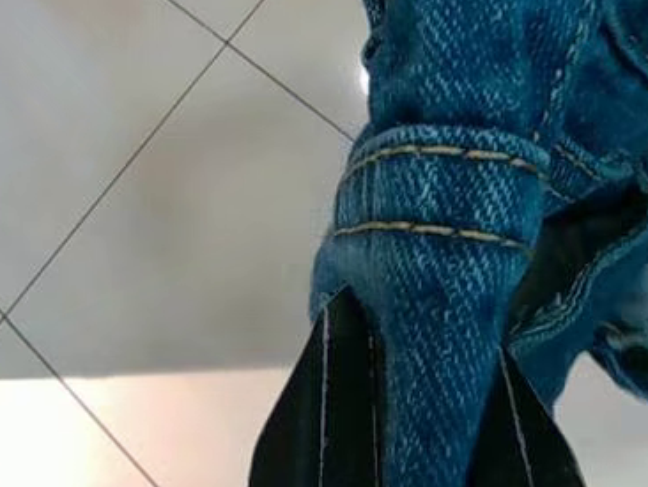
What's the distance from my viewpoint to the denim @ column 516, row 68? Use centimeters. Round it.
8 cm.
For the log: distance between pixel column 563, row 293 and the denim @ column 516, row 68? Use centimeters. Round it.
Somewhere around 6 cm.
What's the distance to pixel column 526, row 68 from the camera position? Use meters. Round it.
About 0.08 m.
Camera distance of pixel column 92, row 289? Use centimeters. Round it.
About 110 cm.
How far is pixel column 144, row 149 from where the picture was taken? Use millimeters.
Roughly 1115 mm from the viewpoint.
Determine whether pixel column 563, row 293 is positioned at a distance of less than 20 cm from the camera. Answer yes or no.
yes
